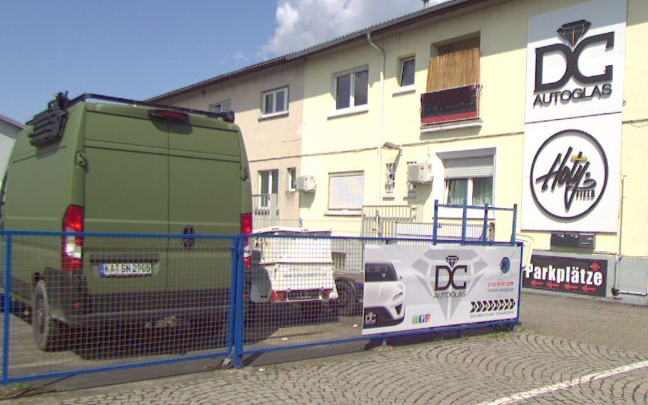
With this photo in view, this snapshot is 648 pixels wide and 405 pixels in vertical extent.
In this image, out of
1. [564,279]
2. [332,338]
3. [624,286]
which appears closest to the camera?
[332,338]

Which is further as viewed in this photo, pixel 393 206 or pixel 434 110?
pixel 393 206

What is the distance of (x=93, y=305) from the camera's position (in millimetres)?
5728

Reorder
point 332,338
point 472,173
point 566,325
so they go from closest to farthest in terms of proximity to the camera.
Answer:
1. point 332,338
2. point 566,325
3. point 472,173

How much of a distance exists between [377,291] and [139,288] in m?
2.78

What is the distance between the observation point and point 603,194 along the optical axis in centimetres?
1343

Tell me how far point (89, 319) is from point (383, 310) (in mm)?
3151

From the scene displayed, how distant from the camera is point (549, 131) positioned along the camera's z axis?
48.2 ft

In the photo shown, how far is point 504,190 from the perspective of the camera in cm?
1568

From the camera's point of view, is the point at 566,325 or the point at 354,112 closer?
the point at 566,325

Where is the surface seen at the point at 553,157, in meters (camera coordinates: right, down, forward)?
(5.42, -1.02, 14.58)

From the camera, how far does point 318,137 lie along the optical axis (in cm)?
2200

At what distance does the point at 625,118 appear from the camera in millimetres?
13262

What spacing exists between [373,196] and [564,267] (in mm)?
6930

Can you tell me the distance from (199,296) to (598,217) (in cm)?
1009

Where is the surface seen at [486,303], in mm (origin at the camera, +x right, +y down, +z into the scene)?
(2233, 1331, 8450)

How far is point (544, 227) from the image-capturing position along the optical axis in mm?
14690

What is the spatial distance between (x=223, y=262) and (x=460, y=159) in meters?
11.7

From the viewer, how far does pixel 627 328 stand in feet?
30.5

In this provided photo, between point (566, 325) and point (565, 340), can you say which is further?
point (566, 325)

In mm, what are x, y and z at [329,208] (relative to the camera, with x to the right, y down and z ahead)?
(219, 201, 21403)

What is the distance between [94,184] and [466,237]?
182 inches

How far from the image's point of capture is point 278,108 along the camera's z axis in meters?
27.4
